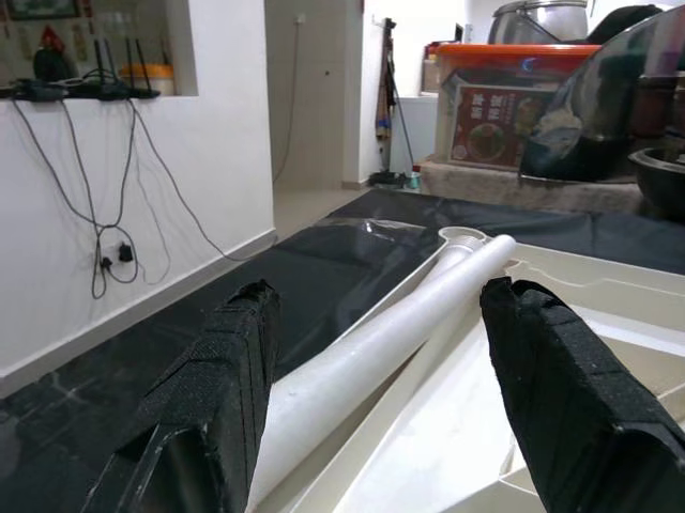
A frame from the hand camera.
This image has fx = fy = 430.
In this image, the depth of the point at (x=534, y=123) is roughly 97.4 cm.
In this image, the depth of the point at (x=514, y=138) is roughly 100.0 cm.
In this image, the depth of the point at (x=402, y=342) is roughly 25.4 cm.
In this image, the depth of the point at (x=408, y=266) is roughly 49.1 cm.
